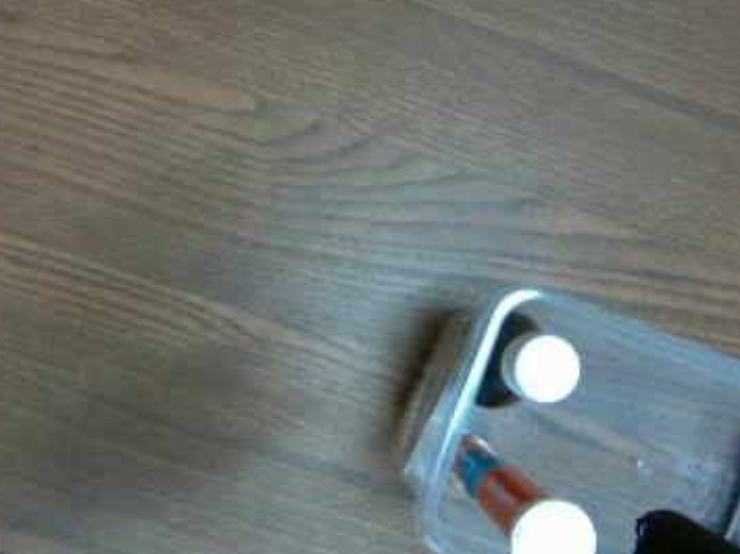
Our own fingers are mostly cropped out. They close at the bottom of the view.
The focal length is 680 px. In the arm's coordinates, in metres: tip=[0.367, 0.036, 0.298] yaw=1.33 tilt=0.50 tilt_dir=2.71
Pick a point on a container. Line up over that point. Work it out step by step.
Container: at (634, 448)
Where the gripper would land: (251, 369)
Offset right in the image ≈ 0.237 m
Offset up in the image ≈ -0.049 m
Image right, in the arm's axes = (cos(yaw), sin(yaw)) = (cos(1.33), sin(1.33)) = (0.238, 0.971)
Image up, in the arm's axes = (-sin(yaw), cos(yaw)) = (-0.971, 0.238)
Move = offset right × image right + offset up × image up = 0.237 × (0.238, 0.971) + (-0.049) × (-0.971, 0.238) = (0.104, 0.218) m
Goal = tip + move = (0.367, 0.036) + (0.104, 0.218) = (0.471, 0.254) m
Distance to move = √(0.104² + 0.218²) = 0.242 m
Already lined up (within 0.02 m)? 0.242 ≥ 0.02, so no
